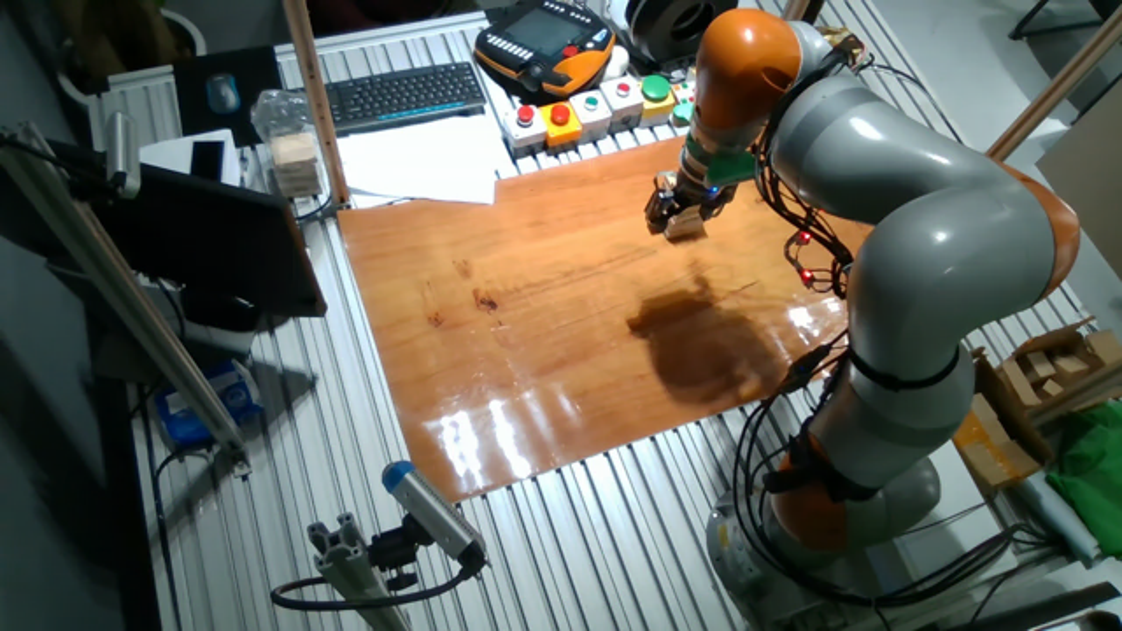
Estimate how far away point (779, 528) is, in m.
0.98
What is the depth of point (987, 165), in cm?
77.8
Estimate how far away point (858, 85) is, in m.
0.88
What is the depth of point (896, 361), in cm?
77.1
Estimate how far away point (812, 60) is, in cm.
100.3
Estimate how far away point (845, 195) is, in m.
0.84
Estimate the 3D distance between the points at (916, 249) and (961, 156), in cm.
15.6
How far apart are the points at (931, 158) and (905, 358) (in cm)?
20.7
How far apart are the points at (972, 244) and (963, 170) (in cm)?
12.2
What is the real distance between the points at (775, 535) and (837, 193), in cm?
43.2
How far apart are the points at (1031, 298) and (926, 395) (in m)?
0.14
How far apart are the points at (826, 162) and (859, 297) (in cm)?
16.6
